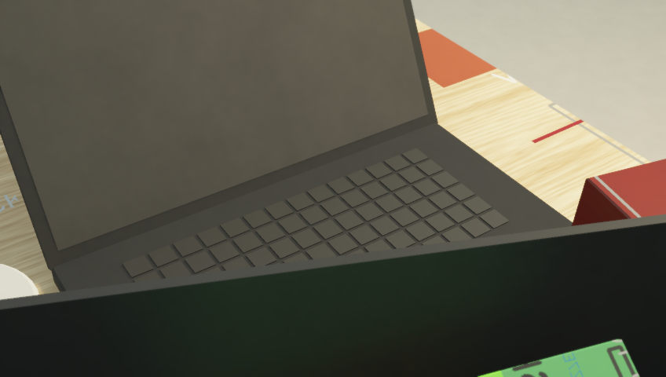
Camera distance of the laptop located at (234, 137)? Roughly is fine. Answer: 603 millimetres or so.
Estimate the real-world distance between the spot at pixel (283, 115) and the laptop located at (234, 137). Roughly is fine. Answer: Looks like 45 millimetres.
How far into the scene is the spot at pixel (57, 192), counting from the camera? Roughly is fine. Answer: I'd say 539 millimetres.
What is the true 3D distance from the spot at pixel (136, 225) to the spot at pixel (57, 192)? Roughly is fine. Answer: Approximately 60 millimetres.
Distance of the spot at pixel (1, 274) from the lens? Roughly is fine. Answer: Its depth is about 367 millimetres.
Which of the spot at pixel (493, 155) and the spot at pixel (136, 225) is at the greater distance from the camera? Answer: The farther one is the spot at pixel (493, 155).
